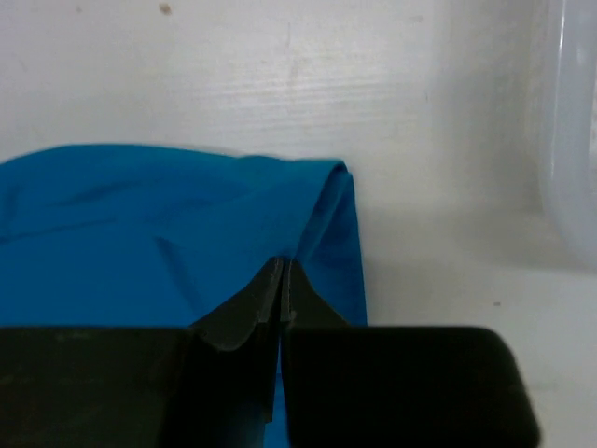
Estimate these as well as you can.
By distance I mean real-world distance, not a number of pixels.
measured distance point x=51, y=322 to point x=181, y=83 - 18 cm
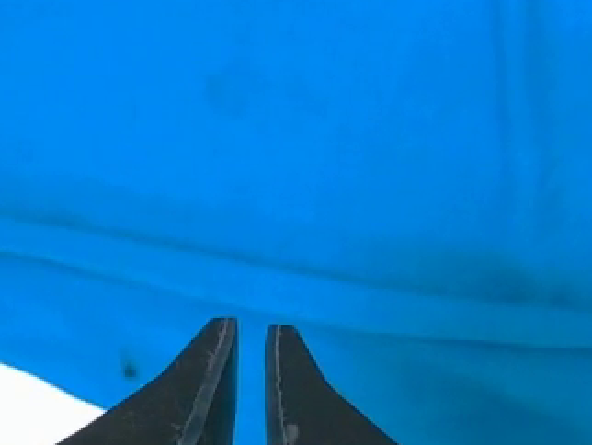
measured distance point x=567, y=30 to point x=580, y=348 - 11 cm
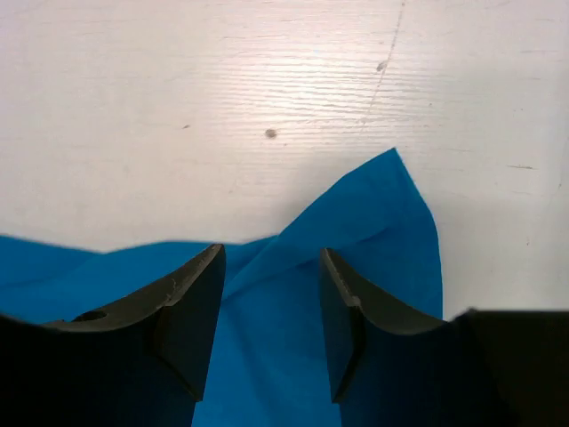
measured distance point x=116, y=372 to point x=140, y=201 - 20 cm
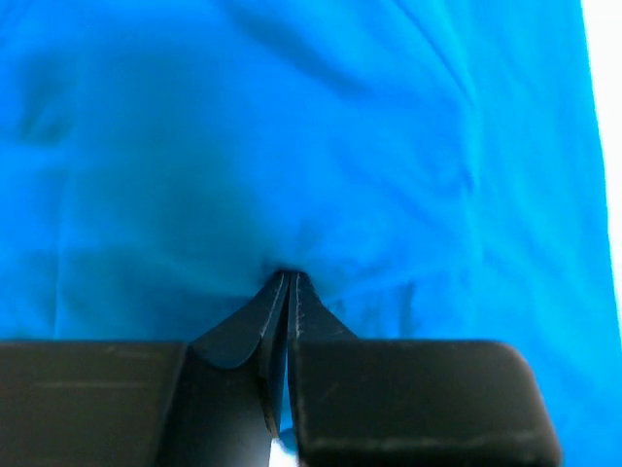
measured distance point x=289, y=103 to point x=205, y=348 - 9 cm
